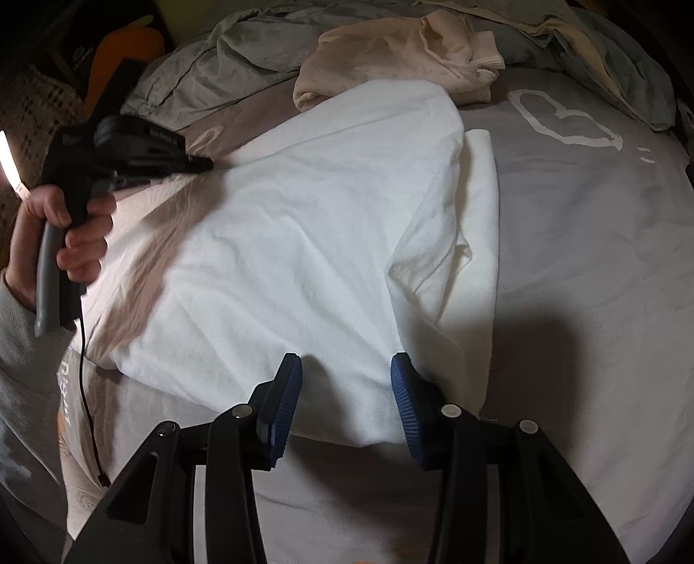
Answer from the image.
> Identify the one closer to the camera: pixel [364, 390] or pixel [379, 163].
pixel [364, 390]
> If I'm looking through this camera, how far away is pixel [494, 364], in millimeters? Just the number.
104
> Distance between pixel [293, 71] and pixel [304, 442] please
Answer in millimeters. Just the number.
496
